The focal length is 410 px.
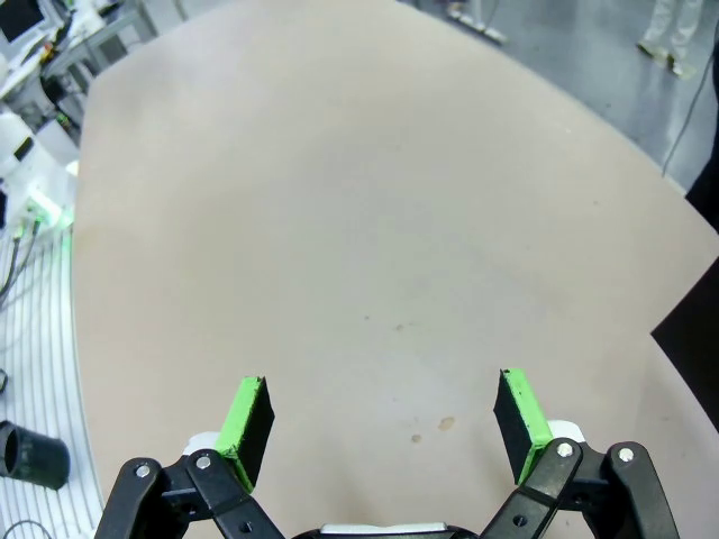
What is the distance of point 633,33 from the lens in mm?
2027

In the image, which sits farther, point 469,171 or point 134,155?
point 134,155

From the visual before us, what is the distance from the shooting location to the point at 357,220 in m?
0.362

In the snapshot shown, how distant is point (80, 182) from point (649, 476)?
68.8 centimetres

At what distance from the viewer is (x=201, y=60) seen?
62.0cm

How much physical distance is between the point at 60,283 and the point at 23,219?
0.205 metres

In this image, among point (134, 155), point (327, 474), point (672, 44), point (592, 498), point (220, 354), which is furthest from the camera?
point (672, 44)

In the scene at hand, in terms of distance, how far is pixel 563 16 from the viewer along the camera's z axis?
221.3 centimetres

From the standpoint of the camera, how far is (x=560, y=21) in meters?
2.169

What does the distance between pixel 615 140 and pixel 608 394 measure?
26.8 cm

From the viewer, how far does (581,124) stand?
1.222 ft

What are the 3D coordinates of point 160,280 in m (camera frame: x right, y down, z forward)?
(-0.196, 0.000, 0.375)

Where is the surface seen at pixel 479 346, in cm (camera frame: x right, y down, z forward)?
(8.7, 4.8, 28.4)

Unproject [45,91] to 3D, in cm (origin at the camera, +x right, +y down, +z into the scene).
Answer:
(-168.0, -101.3, 156.3)

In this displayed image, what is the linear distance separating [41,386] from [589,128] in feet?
2.778

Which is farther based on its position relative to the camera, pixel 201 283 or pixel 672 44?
pixel 672 44

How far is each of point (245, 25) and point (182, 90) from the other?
0.215 meters

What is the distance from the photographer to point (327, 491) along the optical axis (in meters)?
0.253

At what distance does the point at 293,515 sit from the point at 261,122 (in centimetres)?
42.5

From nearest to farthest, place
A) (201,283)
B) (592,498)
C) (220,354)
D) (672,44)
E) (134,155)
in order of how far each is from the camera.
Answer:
(592,498), (220,354), (201,283), (134,155), (672,44)

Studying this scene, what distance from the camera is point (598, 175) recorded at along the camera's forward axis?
1.102 ft

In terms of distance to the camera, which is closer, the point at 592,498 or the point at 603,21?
the point at 592,498

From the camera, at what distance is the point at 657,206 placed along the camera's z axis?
0.306 metres
